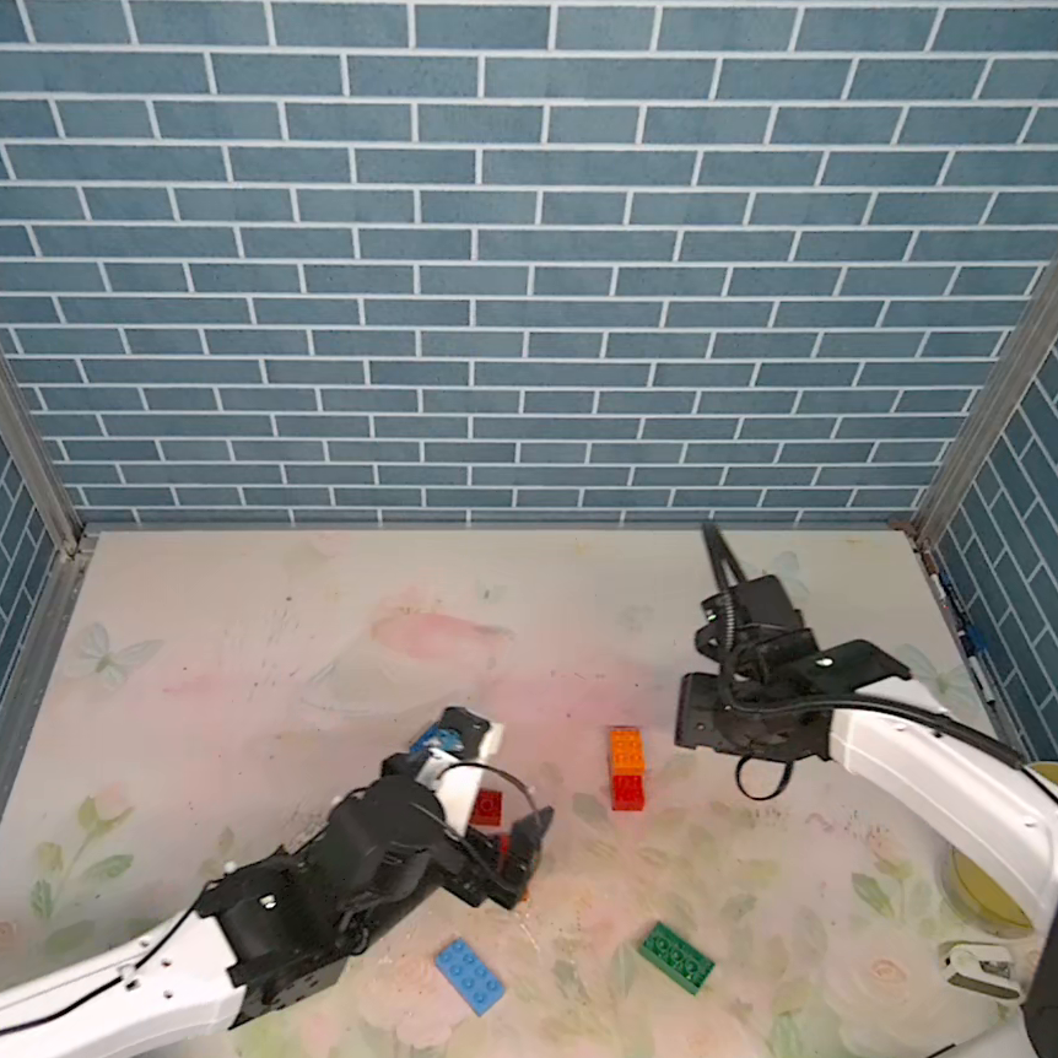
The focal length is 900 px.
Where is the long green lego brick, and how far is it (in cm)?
(691, 969), 85.1 cm
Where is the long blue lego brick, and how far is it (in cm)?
(458, 961), 85.3 cm
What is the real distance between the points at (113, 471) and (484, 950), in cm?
78.3
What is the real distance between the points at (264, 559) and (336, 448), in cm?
17.8
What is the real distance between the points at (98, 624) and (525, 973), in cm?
67.0
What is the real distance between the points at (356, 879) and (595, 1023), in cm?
39.7
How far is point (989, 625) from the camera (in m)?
1.15
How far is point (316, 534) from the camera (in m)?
1.24
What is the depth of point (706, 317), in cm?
102.3
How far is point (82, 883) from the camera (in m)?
0.92
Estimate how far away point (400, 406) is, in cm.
111.4
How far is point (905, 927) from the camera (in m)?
0.90
